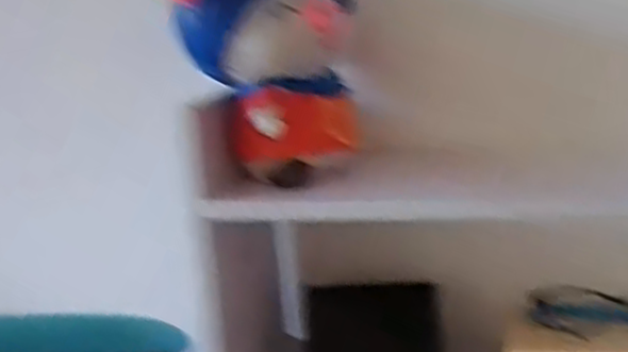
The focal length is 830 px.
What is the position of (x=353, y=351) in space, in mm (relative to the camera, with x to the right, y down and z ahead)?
(31, 137, 660)

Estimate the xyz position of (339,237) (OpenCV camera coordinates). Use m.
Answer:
(0.020, 0.050, 0.682)

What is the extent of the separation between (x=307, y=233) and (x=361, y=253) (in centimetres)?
4.7

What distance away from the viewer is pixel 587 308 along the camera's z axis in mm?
625

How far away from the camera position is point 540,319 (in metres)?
0.636

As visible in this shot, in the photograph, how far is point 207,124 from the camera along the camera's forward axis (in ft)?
1.824

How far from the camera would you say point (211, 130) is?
0.560 metres

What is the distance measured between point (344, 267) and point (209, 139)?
0.189 metres

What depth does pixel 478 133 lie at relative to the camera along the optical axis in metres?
0.776

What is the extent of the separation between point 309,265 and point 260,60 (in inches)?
7.95

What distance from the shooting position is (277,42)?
22.24 inches

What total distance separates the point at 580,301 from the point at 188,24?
0.351 meters

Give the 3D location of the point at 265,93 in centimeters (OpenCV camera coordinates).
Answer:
(-3.3, -5.6, 56.2)

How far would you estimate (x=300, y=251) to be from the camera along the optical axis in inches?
27.19

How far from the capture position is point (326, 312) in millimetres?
655

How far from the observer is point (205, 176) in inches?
22.17
